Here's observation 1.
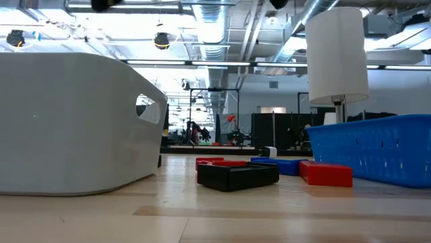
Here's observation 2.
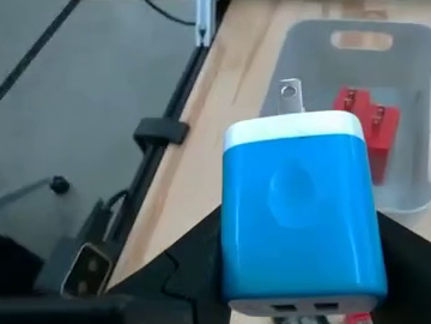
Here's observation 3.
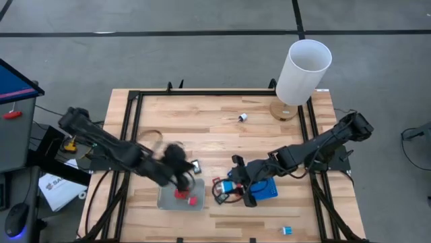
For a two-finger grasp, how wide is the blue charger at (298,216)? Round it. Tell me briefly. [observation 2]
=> The blue charger at (298,216) is approximately 3 cm in width.
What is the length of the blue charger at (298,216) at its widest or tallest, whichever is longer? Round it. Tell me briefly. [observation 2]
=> The true length of the blue charger at (298,216), not its pixel size, is 4 cm.
